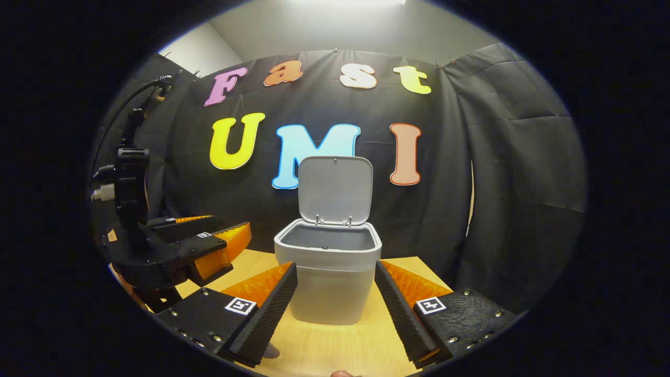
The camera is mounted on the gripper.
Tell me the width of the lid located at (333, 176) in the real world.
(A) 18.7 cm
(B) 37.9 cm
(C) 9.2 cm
(A) 18.7 cm
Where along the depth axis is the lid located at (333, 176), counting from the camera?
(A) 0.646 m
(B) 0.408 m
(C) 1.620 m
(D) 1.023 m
(B) 0.408 m
